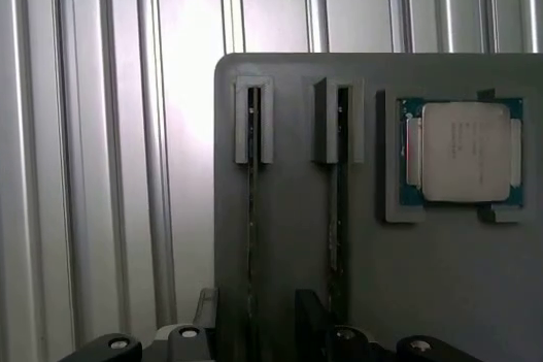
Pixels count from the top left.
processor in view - yes
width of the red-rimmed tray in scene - red-rimmed tray not found
